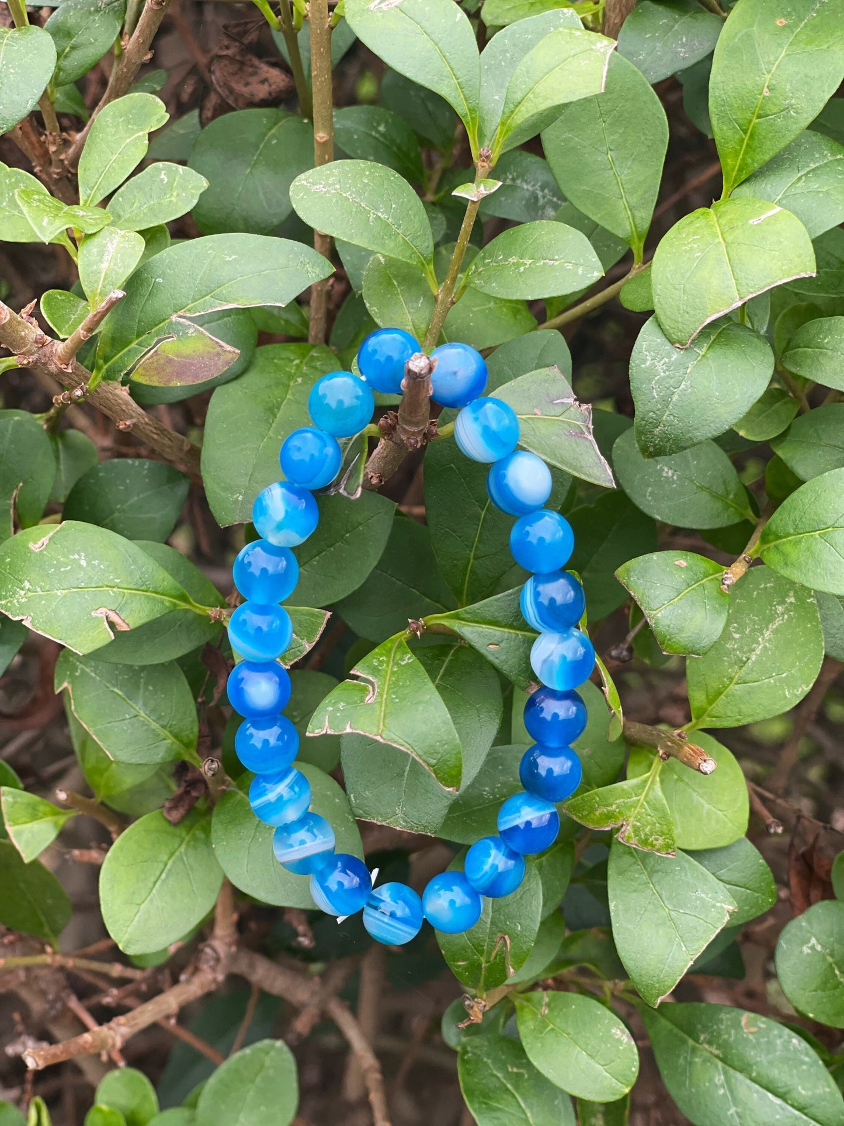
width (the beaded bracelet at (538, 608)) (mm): 46
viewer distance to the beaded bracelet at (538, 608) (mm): 189
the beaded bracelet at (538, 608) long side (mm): 78
